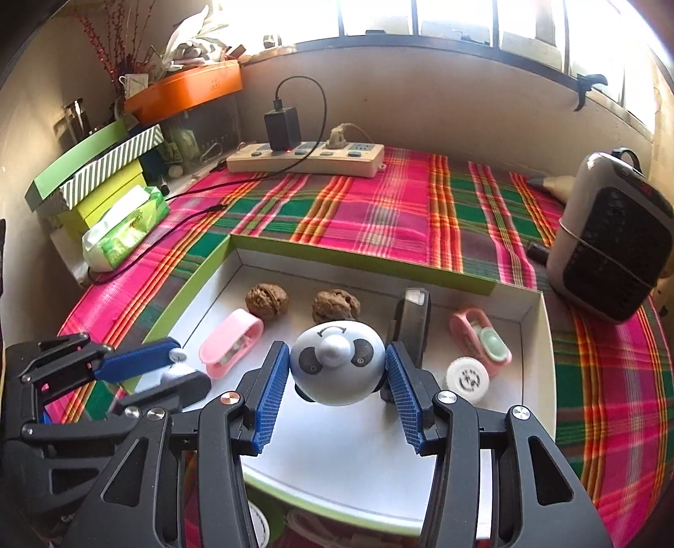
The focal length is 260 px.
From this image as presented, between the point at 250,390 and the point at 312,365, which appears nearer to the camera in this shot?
the point at 250,390

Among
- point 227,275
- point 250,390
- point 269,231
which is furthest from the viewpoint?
point 269,231

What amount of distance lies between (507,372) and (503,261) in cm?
11.2

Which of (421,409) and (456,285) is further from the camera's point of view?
(456,285)

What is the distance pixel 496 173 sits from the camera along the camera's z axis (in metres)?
0.339

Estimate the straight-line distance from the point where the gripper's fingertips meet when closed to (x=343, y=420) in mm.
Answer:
41

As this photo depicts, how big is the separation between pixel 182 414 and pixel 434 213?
277 mm

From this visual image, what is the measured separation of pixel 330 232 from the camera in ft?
0.803

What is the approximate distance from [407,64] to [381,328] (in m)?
0.441

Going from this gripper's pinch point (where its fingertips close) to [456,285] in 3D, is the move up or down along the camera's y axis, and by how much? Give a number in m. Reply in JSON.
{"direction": "up", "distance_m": 0.035}

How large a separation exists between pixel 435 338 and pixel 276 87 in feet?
1.800

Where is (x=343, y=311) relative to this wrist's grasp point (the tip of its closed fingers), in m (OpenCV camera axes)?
(0.004, -0.020, 0.023)

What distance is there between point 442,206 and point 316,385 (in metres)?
0.248

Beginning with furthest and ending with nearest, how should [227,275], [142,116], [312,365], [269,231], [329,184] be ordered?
[142,116]
[329,184]
[269,231]
[227,275]
[312,365]

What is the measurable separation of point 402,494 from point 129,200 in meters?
0.430

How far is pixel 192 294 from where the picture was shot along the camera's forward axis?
0.171m

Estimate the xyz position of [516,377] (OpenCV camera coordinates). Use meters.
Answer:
(0.119, 0.062, 0.131)

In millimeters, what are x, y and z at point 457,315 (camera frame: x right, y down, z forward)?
(76, 20, 147)

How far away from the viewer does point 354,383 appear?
0.109 metres

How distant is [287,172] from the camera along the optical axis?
1.181 ft

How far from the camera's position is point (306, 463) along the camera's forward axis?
0.116 metres

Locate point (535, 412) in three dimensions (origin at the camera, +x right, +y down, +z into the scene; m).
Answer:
(0.114, 0.074, 0.101)

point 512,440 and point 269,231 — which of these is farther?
point 269,231

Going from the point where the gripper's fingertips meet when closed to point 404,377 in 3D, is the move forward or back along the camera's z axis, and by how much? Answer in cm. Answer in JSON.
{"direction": "back", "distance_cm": 3.9}

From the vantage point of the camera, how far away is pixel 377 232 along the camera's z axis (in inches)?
9.54

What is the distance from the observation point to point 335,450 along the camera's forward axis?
4.72 inches

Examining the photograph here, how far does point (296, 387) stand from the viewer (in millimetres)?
121
